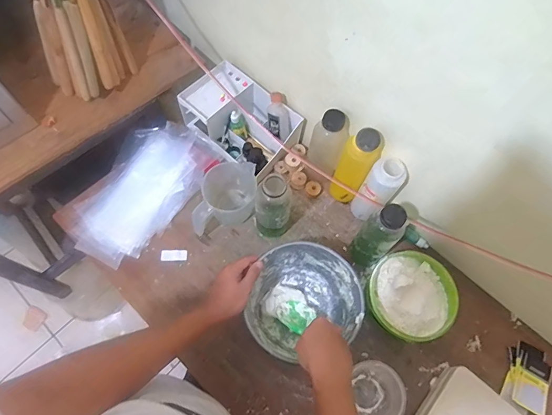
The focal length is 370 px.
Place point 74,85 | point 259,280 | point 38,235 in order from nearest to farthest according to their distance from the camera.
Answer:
1. point 259,280
2. point 74,85
3. point 38,235

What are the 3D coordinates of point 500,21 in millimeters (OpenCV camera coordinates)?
(284, -235, 468)

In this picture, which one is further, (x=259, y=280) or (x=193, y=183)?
(x=193, y=183)

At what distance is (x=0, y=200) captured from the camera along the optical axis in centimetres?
75.3

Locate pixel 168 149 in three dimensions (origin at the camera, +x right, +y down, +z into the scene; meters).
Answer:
(-0.234, -0.126, 0.805)

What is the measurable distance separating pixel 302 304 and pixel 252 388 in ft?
0.552

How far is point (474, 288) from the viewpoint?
74.7 cm

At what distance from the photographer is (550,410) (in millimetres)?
643

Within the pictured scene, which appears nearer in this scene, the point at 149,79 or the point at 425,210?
the point at 425,210

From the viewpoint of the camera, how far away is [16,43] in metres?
0.851

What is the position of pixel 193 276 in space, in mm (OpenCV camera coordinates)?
(-160, 135, 721)

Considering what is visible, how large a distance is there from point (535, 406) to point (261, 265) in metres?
0.530

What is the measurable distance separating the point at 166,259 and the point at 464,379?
1.865 feet

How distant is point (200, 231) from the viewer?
69.8 centimetres

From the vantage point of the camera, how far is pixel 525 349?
686 mm

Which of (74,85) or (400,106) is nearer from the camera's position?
(400,106)

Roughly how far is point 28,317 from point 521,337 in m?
1.508

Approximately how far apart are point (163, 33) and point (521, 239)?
829 millimetres

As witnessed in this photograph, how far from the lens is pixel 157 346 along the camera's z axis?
0.486 m

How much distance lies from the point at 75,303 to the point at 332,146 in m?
1.120

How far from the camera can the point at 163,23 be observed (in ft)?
2.775

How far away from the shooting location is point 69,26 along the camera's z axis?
2.169 ft

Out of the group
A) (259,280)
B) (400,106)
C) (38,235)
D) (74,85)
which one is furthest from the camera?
(38,235)
